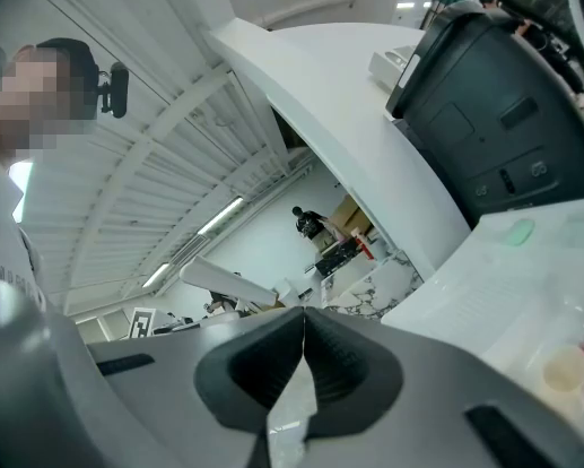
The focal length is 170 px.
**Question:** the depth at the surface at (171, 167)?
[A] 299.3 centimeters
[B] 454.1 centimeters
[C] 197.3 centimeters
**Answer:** C

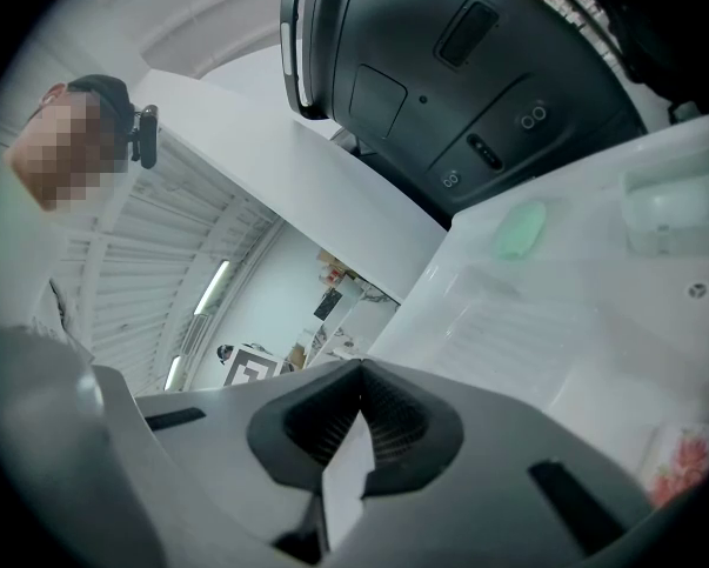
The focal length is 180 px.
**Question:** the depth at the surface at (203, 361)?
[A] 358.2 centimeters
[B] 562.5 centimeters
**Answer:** A

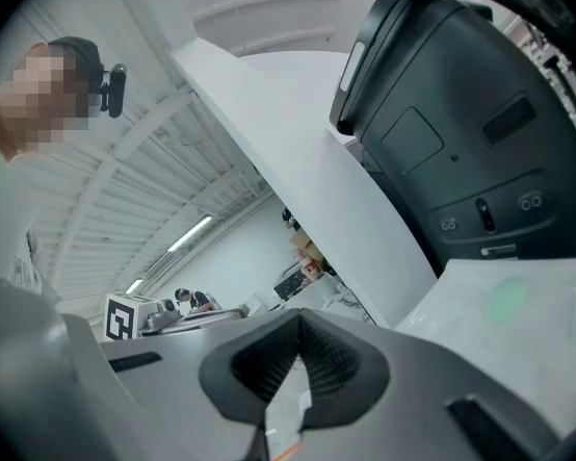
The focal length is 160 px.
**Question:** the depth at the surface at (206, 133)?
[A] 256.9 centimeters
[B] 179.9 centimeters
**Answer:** B

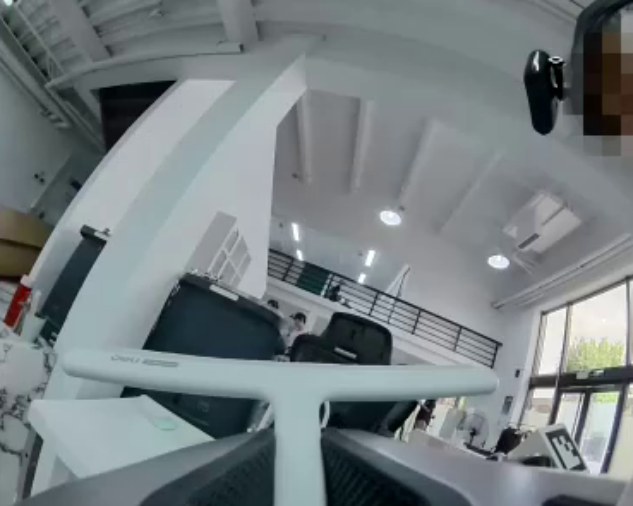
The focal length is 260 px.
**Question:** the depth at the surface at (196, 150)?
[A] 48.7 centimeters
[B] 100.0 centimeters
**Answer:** B

